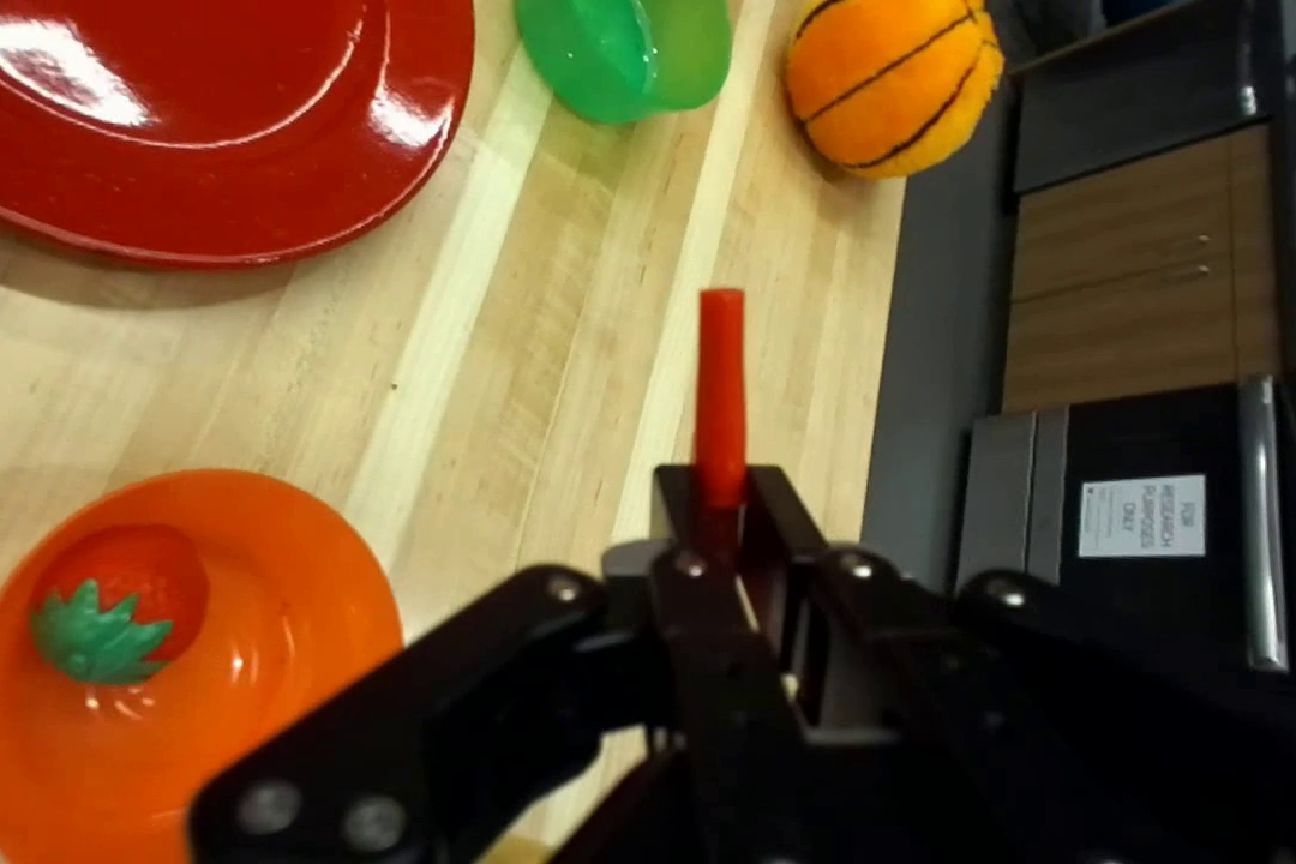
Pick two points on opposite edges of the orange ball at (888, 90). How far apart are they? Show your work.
True size ≈ 11.8 cm
Endpoints: (785, 90), (996, 90)
Apparent size = 996 − 785 = 211 px
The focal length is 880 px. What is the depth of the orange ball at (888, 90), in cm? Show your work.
Distance from the camera = focal length × true size / apparent size = 880 × 11.8 / 211 = 49.2 cm
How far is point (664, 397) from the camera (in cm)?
44.3
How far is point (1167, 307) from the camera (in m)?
2.20
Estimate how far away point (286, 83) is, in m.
0.33
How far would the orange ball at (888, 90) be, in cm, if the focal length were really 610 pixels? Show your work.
Distance from the camera = focal length × true size / apparent size = 610 × 11.8 / 211 = 34.1 cm
